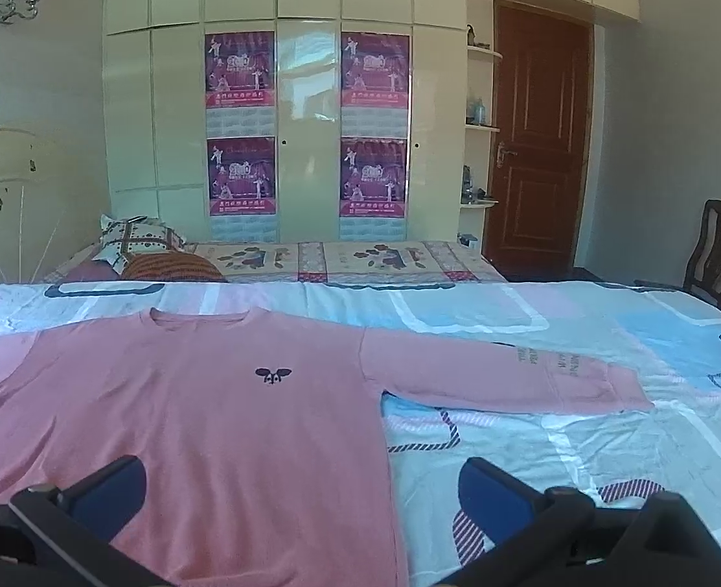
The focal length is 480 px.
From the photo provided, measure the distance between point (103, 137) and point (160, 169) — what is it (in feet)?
1.307

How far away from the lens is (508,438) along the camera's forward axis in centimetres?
48.0

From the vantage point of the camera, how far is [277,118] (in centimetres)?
253.0

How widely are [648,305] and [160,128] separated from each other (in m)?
2.493

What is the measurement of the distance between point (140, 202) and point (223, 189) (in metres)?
0.495

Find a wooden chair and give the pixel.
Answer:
[718,257]

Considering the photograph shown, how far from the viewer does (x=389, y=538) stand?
0.348m

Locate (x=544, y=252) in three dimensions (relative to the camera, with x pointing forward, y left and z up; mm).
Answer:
(3562, -1430, 339)

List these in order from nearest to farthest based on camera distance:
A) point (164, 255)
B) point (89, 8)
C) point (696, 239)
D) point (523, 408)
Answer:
point (523, 408)
point (164, 255)
point (89, 8)
point (696, 239)

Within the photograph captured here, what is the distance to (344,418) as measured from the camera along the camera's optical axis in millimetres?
498

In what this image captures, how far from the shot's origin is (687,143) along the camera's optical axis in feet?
7.693

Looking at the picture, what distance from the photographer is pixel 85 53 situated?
201.4 cm

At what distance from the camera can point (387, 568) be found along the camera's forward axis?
31.8 centimetres

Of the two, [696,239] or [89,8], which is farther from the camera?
[696,239]

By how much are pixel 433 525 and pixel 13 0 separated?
196.6cm

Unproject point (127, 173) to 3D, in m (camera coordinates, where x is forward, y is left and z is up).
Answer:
(2.487, 1.310, 0.721)

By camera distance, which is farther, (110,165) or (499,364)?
(110,165)

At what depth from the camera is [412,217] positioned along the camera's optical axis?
2.842 m
